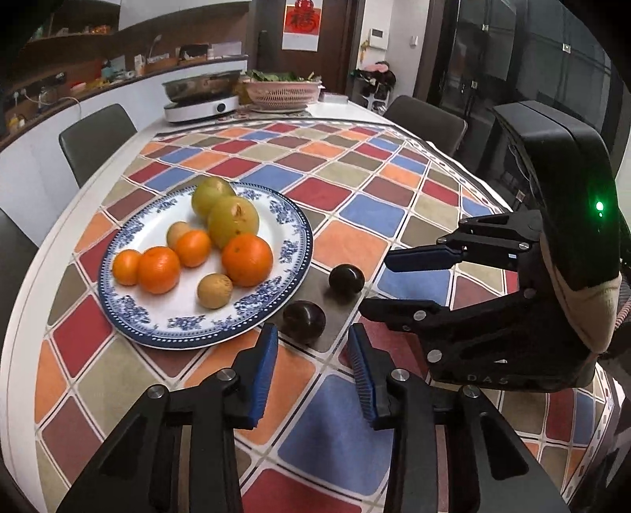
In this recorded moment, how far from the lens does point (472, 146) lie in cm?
122.2

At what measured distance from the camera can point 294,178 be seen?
0.324 metres

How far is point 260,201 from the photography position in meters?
0.263

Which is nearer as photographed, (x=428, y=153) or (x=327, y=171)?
(x=327, y=171)

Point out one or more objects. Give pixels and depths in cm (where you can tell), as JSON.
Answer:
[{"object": "blue-and-white plate", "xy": [292, 253], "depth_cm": 20.9}, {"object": "induction cooker", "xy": [201, 109], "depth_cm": 52.1}, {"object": "steel pan", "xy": [201, 85], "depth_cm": 48.1}, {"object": "pale glove", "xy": [584, 304]}, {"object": "largest", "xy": [247, 260], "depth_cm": 17.3}]

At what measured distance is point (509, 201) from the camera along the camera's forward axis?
103.3 centimetres

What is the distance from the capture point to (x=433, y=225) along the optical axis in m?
0.284

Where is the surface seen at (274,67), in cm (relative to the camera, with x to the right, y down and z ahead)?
(-34.9, -182.1, 161.8)

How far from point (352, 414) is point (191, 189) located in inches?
11.72

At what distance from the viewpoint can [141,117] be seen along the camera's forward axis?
1.154 m

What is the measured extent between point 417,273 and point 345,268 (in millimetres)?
85

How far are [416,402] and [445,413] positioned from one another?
0.013 metres

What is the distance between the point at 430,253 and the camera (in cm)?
15.3

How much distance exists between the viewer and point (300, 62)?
163.4cm

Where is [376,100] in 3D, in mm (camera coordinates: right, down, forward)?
(551, -1451, 1685)

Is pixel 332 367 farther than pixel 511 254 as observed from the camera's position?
Yes

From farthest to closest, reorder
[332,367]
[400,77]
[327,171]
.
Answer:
[400,77]
[327,171]
[332,367]

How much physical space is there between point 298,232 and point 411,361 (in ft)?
0.495
